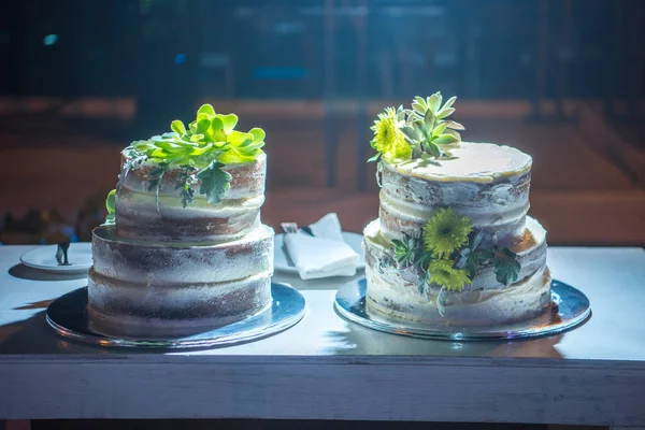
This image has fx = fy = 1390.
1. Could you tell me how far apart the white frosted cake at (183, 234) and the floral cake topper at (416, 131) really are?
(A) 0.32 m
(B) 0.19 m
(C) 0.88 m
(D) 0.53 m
A
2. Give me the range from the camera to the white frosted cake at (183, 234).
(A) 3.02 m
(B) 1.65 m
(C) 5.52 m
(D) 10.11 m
B
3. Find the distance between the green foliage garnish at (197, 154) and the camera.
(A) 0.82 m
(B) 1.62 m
B
